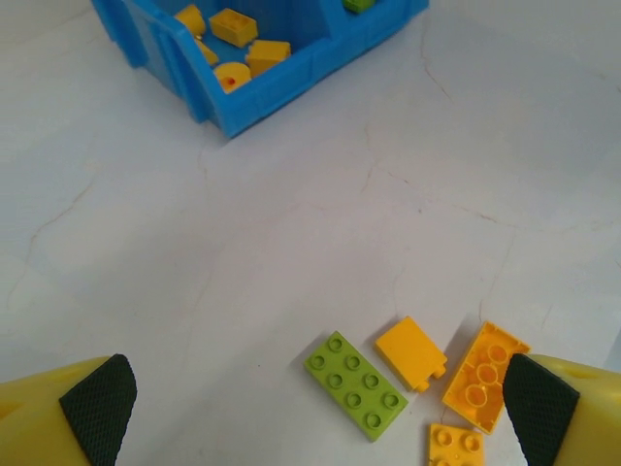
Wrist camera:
Question: Tell me the distance from the viewpoint to the flat green plate at pixel column 355, row 384. Roughly is fine.
Answer: I'd estimate 0.24 m.

Question: Tell me the distance from the viewpoint to the spot at column 91, row 396. Roughly is fine.
Answer: I'd estimate 0.08 m.

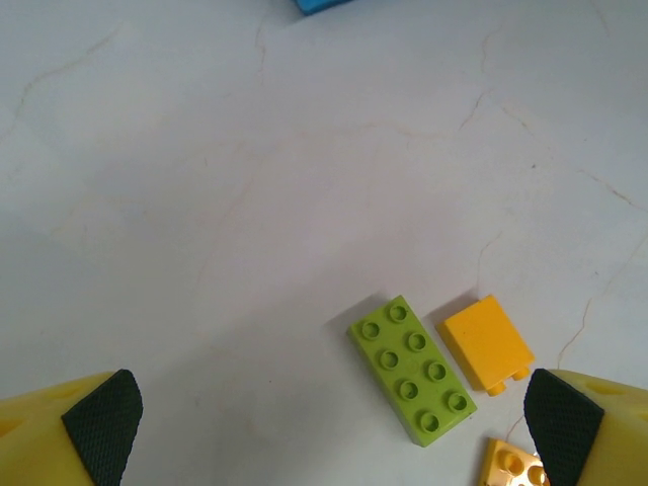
Question: Tell me the distance from the viewpoint to the spot at column 155, row 456. Roughly is fine.
Answer: I'd estimate 0.19 m.

Question: Tell me the distance from the viewpoint to the green brick at pixel column 413, row 370. Roughly is fine.
Answer: I'd estimate 0.19 m.

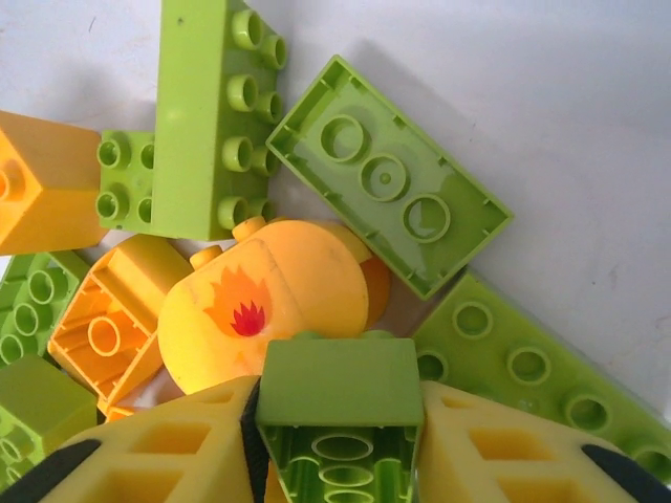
Question: Tell me the distance from the viewpoint to the light green lego at pixel column 341, row 393. Roughly is fine.
Answer: I'd estimate 0.08 m.

Question: Tell me the distance from the viewpoint to the long green plate at pixel column 525, row 366. Roughly is fine.
Answer: I'd estimate 0.10 m.

